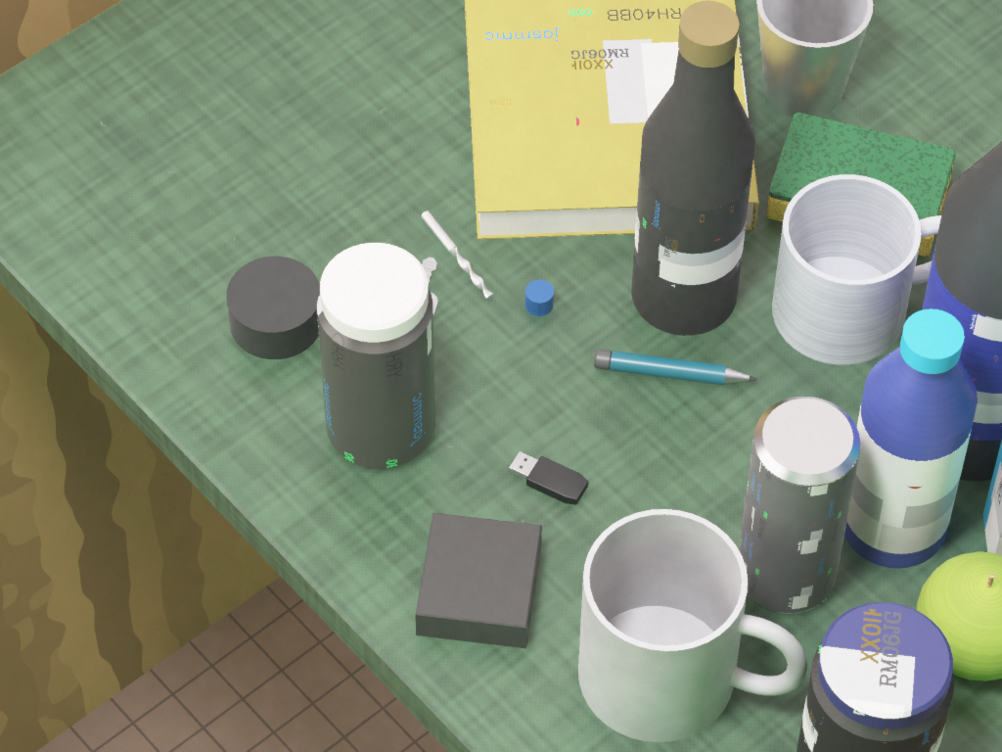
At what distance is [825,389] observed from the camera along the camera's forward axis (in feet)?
5.629

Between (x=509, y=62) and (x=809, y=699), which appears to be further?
(x=509, y=62)

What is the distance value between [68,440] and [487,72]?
614 mm

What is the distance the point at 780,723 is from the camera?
159.8 centimetres

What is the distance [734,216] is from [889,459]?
0.171 meters

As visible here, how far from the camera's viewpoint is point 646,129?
1635 millimetres

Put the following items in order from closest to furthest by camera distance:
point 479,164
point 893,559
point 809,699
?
point 809,699, point 893,559, point 479,164

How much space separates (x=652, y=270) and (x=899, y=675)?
1.026ft

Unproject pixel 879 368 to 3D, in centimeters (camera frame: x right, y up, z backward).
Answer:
(19.0, 0.4, -156.0)

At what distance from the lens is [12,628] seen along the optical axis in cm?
241.3

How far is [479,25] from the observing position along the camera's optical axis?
6.003 feet

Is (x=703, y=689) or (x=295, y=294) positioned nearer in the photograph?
(x=703, y=689)

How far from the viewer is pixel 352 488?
1.678 metres

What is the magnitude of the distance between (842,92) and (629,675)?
1.448 feet

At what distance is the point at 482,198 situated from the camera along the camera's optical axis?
1757 mm

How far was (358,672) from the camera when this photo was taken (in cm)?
261.9

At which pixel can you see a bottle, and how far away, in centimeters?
(912, 444), 155.2 centimeters

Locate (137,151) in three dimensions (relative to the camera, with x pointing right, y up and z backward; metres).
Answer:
(-0.212, 0.131, -1.808)
